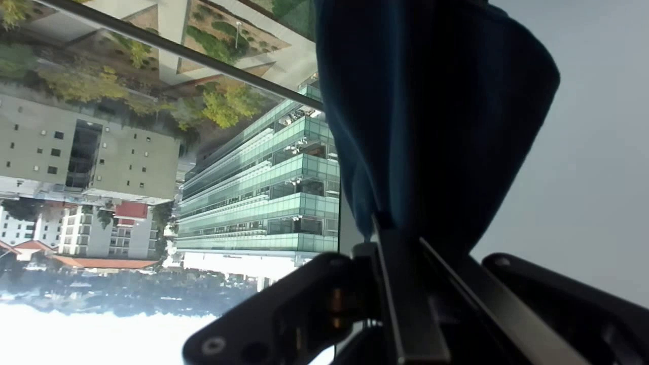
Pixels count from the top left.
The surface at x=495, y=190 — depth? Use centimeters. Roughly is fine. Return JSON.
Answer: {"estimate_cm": 14}
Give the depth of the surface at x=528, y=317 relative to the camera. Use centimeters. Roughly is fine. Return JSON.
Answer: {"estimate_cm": 9}
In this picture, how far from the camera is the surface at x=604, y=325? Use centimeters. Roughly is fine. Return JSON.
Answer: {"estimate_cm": 10}
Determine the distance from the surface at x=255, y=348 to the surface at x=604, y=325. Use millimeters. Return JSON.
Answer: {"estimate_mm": 90}
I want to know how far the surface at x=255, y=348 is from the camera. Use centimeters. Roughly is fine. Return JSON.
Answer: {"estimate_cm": 8}
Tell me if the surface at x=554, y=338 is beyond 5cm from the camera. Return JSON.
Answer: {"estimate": true}
